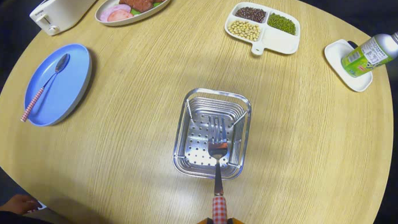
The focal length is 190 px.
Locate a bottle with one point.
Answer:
(372, 54)

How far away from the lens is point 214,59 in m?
0.33

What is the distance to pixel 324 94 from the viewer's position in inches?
12.03

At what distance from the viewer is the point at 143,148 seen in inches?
11.53

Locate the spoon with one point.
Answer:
[44,87]

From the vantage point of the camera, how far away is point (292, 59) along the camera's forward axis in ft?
1.08

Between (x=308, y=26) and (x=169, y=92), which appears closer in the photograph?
(x=169, y=92)

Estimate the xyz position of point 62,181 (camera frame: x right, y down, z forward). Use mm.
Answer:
(-284, 140, 282)

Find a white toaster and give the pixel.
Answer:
(64,4)

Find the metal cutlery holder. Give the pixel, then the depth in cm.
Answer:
(193,153), 27.6 cm

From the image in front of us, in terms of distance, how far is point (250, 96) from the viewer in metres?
0.31

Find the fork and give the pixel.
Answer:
[218,171]

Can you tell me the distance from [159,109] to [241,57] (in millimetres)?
180

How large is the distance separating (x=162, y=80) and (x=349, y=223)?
1.622 feet

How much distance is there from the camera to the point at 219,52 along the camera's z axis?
1.105 feet

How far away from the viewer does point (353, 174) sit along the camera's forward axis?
25.6 centimetres

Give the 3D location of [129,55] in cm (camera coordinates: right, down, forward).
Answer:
(-13.9, -13.3, 34.7)

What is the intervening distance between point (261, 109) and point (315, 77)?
0.479ft

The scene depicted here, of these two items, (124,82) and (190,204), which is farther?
(124,82)

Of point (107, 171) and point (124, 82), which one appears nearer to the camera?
point (107, 171)

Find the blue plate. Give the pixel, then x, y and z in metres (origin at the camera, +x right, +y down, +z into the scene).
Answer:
(69, 90), at (-0.269, -0.065, 0.324)

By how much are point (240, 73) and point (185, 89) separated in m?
0.10

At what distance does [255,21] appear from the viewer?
0.35 meters
